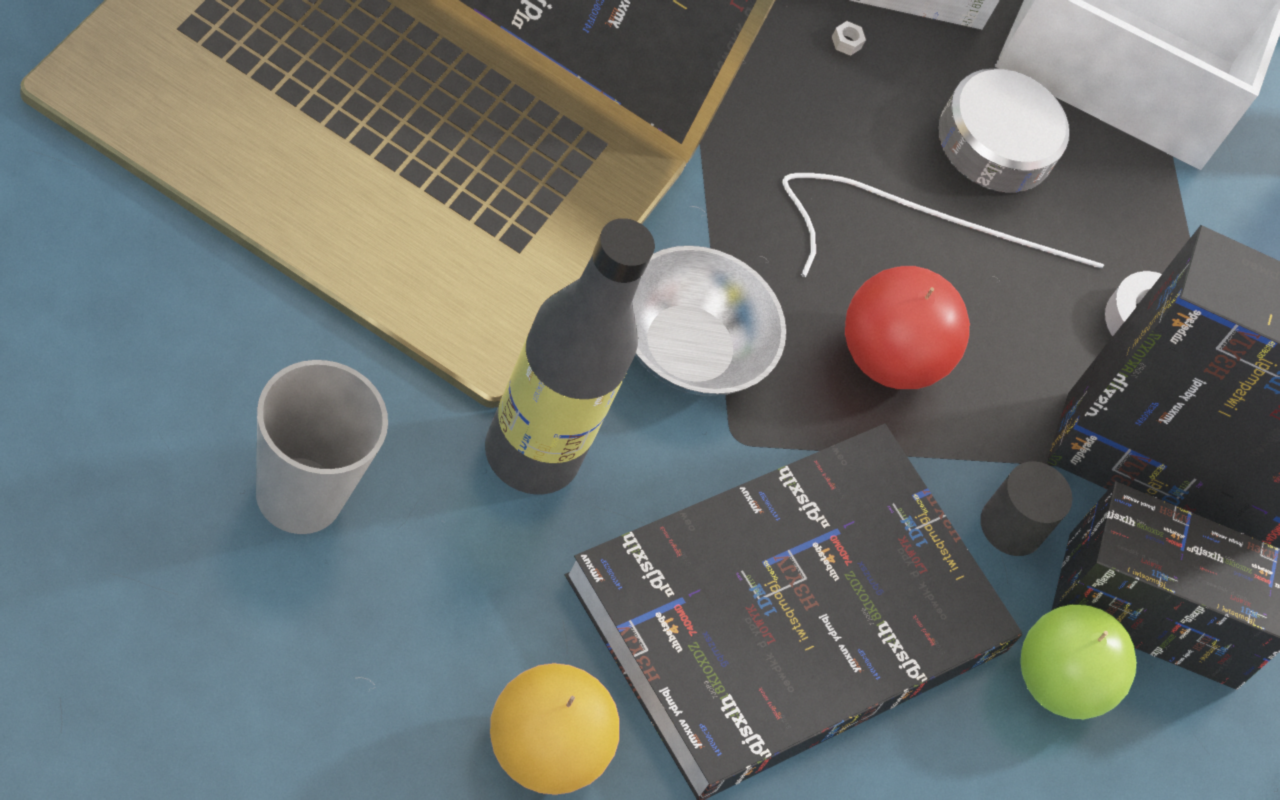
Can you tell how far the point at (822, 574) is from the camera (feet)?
~5.0 ft
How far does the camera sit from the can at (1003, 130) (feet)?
~5.6 ft
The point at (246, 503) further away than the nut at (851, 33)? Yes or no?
no
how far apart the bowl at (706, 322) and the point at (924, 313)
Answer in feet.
~0.5 ft
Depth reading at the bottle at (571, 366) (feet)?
~4.6 ft
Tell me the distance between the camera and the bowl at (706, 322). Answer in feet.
~5.3 ft
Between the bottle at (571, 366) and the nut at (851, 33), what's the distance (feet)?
~1.5 ft
